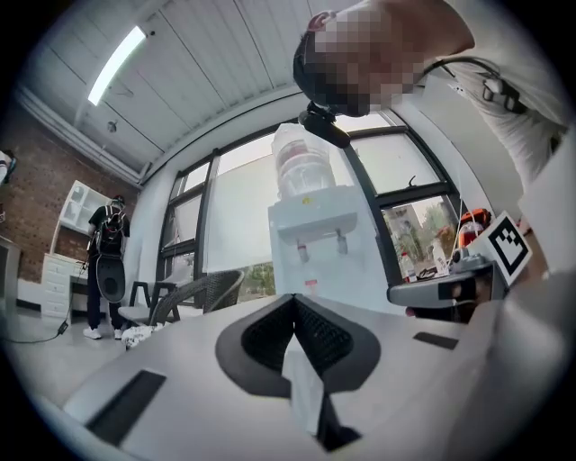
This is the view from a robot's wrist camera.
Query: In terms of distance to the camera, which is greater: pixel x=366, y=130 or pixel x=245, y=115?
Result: Pixel x=245, y=115
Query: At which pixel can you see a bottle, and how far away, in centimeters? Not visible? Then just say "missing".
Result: x=301, y=163, 51.2 centimetres
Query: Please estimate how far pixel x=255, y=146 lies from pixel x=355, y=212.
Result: 188.9 centimetres
